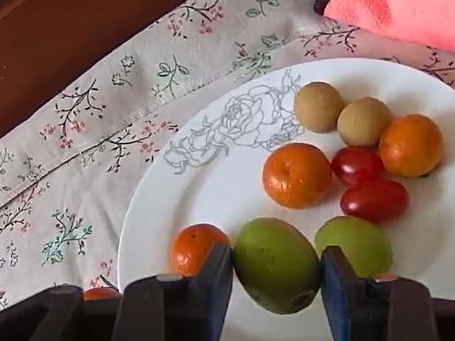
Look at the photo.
If the robot was trying to centre the white plate located at (452,238), did its aim overshoot to the right? -> no
Starting at the camera, which would the arm touch after the shorter straight move, the orange located at (296,172) or the green fruit located at (274,261)? -> the green fruit
